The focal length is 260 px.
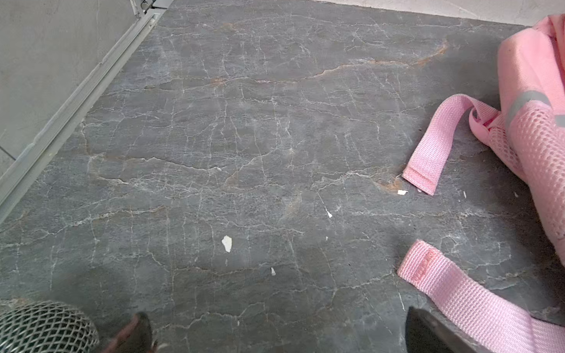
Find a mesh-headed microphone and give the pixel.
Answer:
(19,348)

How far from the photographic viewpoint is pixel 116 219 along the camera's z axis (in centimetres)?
17.1

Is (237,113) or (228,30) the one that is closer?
(237,113)

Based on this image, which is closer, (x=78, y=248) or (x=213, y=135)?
(x=78, y=248)

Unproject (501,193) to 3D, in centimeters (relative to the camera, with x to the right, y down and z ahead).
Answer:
(16.2, 1.2, 19.3)

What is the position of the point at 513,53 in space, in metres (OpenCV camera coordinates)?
(0.166, -0.083, 0.191)

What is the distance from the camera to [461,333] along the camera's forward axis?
13.8cm

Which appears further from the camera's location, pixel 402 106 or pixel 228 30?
pixel 228 30

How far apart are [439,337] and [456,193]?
145 mm

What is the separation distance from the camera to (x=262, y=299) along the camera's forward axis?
14.6 cm

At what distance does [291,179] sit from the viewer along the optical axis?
0.634 ft

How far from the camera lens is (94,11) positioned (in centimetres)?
31.0

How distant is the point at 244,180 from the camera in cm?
19.1

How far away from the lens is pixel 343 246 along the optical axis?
0.166 m

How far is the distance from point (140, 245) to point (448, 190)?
0.713 ft

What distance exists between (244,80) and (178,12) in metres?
0.161

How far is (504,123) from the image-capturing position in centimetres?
18.5

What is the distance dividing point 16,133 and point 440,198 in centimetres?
36.9
